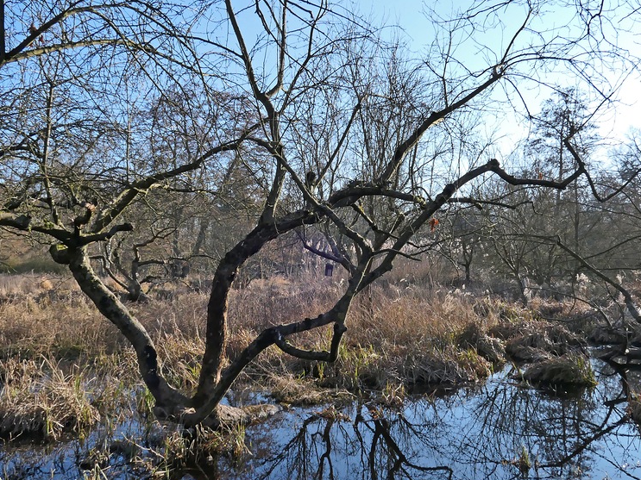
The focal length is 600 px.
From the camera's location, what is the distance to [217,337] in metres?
5.92

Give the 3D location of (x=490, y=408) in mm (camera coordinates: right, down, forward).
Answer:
(2254, 2247, 8036)

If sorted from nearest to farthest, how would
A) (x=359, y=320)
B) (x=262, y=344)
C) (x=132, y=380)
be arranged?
1. (x=262, y=344)
2. (x=132, y=380)
3. (x=359, y=320)

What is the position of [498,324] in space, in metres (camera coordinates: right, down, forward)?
(3.59, 1.71, 12.26)

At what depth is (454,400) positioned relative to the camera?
27.8 ft

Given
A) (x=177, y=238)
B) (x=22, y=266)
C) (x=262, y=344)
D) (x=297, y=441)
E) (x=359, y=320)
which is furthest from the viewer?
(x=22, y=266)

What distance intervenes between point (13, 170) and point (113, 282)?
13.1m

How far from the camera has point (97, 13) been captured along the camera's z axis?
3.93 metres

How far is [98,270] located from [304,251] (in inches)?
324

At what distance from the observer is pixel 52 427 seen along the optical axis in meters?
6.46

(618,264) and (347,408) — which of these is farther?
(618,264)

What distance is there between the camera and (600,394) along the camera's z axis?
28.2ft

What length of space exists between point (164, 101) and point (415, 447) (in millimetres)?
4490

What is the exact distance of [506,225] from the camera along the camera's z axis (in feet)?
51.0

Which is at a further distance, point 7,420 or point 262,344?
point 7,420

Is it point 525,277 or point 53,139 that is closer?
point 53,139

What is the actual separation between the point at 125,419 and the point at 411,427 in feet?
10.9

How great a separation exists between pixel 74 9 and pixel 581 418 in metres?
7.05

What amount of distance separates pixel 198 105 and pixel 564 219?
14553 millimetres

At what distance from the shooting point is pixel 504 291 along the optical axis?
16510 millimetres

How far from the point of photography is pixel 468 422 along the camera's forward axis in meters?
7.47

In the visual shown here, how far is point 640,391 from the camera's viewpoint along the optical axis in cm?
872

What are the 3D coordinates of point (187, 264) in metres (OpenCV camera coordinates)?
(-4.04, 0.76, 18.25)
